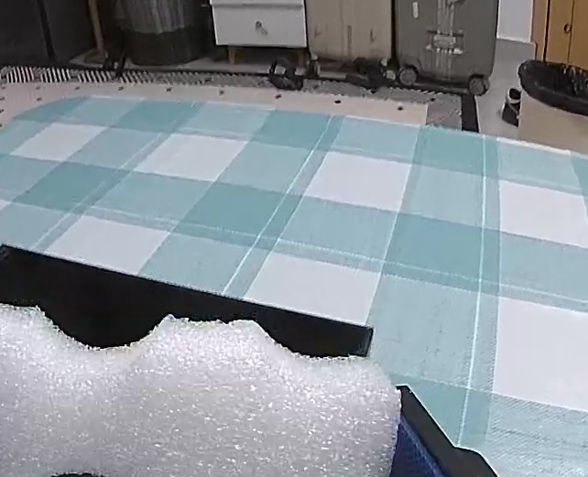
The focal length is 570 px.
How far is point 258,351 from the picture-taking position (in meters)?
0.10

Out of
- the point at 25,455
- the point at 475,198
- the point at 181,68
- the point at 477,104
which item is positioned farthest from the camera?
the point at 181,68

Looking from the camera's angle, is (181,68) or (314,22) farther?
(181,68)

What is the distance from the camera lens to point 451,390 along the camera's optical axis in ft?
0.88

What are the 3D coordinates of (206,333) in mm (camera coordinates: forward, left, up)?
(102, 16, -18)

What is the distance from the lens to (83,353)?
3.94 inches

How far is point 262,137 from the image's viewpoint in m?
0.50

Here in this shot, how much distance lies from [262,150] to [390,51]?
147.2 cm

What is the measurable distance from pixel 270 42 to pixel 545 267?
5.648 feet

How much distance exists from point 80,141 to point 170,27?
5.333 ft

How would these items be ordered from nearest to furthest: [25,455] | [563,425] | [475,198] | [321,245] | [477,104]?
[25,455] < [563,425] < [321,245] < [475,198] < [477,104]

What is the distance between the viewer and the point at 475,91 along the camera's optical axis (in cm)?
175.1

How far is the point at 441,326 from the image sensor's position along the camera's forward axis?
0.30 metres

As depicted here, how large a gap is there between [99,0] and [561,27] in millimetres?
1900

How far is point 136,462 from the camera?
96 millimetres

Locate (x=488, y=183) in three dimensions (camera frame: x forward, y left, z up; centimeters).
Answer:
(43.4, -15.8, 4.3)

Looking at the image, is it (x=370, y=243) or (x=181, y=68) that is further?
(x=181, y=68)

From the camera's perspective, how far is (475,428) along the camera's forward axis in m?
0.25

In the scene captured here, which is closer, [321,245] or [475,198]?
[321,245]

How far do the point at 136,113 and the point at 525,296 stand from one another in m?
0.42

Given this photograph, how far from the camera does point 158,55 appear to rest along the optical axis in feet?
6.57

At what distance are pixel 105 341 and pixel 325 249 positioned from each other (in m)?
0.16

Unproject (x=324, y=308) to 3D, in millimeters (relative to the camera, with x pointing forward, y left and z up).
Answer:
(316, -18, -39)
